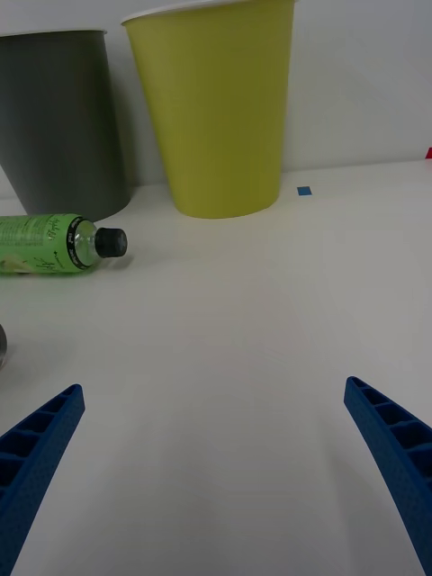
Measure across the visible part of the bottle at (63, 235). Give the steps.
Real size ≈ 6.4 cm
Opposite edges: (63, 213), (63, 274)
Size in pixels = 274 - 213 = 61 px
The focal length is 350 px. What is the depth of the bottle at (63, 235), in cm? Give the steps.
Distance from the camera = focal length · real size / size in pixels = 350 · 6.4 / 61 = 36.7 cm
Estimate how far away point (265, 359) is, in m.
0.254
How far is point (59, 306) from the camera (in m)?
0.340
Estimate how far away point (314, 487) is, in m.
0.177
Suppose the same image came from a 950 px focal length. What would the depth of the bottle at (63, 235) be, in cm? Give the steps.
Distance from the camera = focal length · real size / size in pixels = 950 · 6.4 / 61 = 99.7 cm
